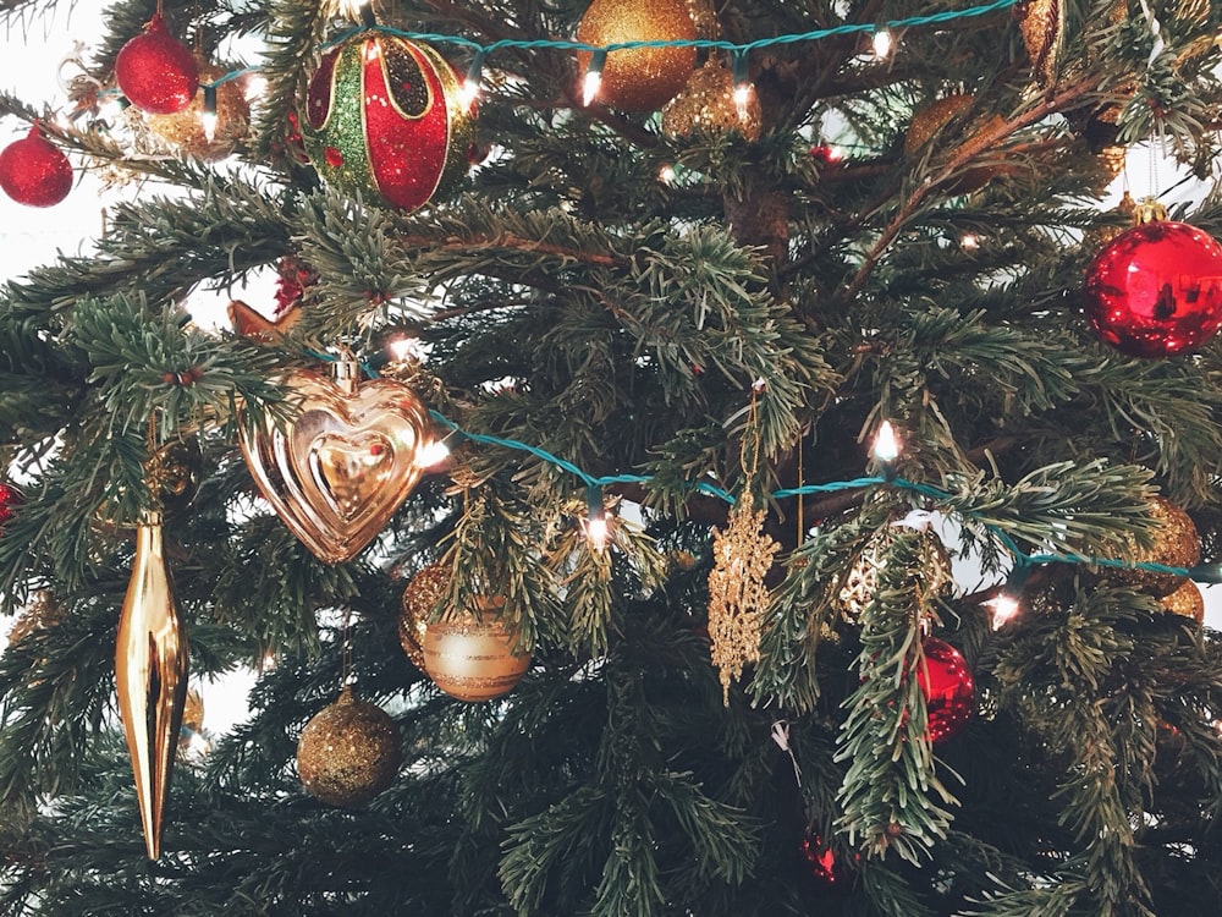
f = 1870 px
To fit around the gold glitter ball ornament at [348, 752], the fingers should spread 2 inches.
The gold heart ornament at [340, 457] is approximately 3 inches in width.
The estimate for the length of the frosted gold ornament at [152, 677] is 6 inches.
From the camera's viewpoint, the closer of the gold glitter ball ornament at [348, 752] and the frosted gold ornament at [152, 677] is the frosted gold ornament.
The estimated depth of the red glass ball ornament at [387, 121] from the camera is 30 inches.
The span of the frosted gold ornament at [152, 677] from edge to edge is 1 inch.
